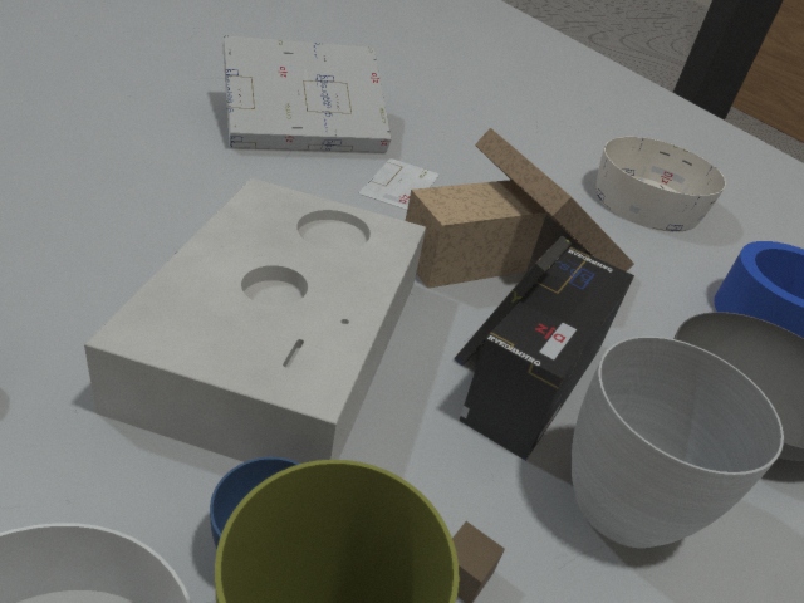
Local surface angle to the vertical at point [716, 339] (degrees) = 43 degrees
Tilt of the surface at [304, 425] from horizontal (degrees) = 90 degrees
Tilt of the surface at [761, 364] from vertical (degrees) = 54 degrees
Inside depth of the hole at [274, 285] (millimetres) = 12 millimetres
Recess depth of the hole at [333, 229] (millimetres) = 8 millimetres
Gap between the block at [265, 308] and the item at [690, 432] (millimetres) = 119 millimetres
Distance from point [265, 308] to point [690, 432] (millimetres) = 257 millimetres
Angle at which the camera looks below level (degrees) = 38 degrees
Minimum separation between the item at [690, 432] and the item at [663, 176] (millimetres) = 297 millimetres
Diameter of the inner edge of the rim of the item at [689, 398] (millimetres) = 89 millimetres
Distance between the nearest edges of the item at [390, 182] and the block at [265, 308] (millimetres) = 106 millimetres
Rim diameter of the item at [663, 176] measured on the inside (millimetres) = 121 millimetres
